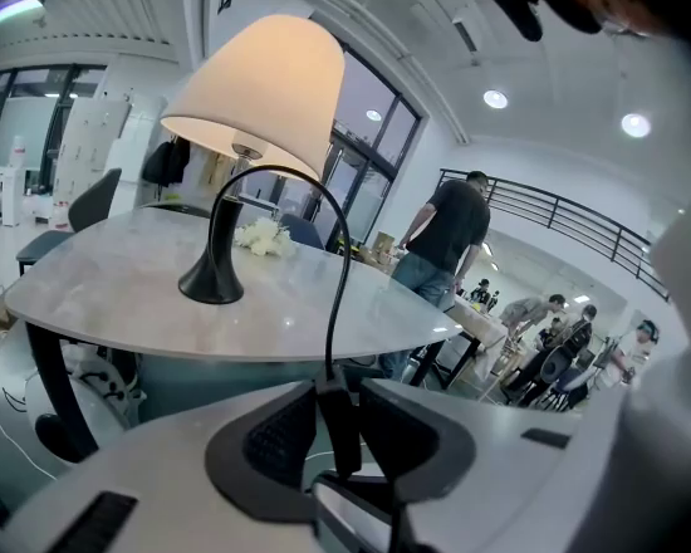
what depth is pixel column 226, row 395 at 702 millimetres from the camera.
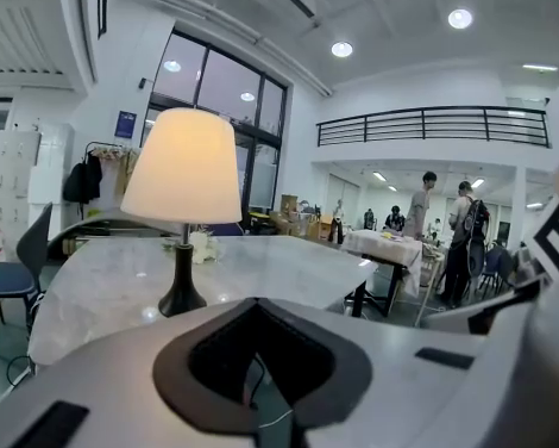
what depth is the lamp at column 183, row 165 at 218 millimetres from the camera.
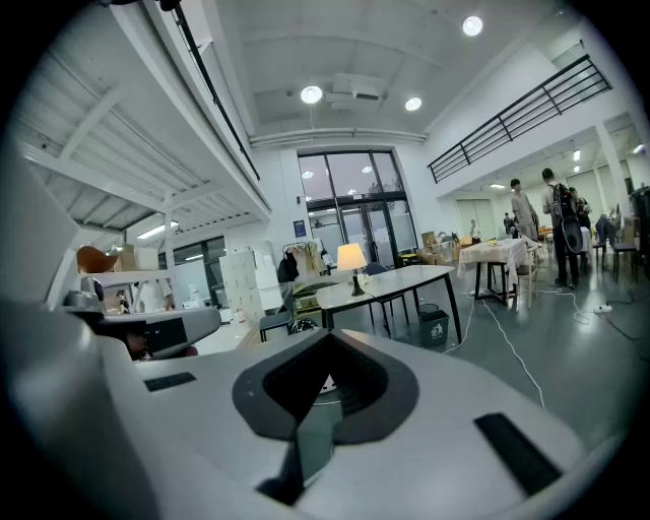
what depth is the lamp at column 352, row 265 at 1000 millimetres from the camera.
